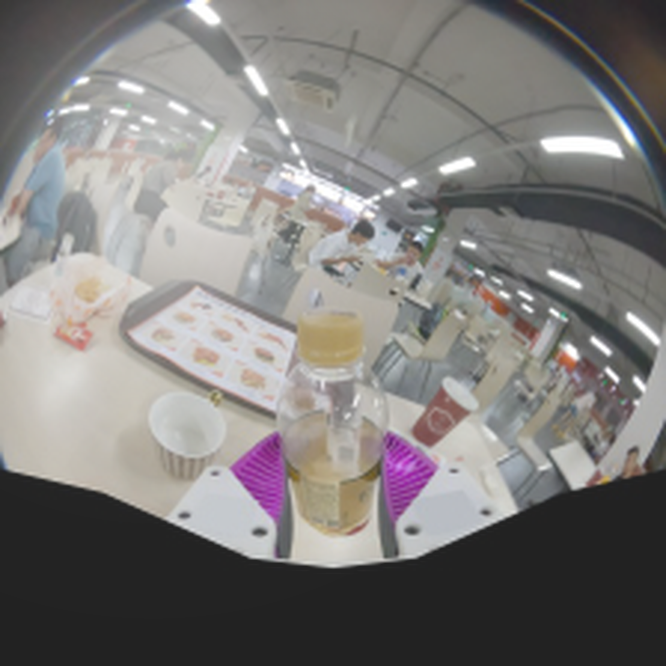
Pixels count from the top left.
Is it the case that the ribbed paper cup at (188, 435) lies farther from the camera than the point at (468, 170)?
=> no
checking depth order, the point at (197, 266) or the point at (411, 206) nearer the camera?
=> the point at (197, 266)
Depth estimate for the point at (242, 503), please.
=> 7 cm
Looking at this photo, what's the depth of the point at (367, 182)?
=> 646 cm
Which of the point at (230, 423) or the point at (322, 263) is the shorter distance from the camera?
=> the point at (230, 423)
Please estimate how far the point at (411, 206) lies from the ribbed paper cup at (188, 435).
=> 768 cm
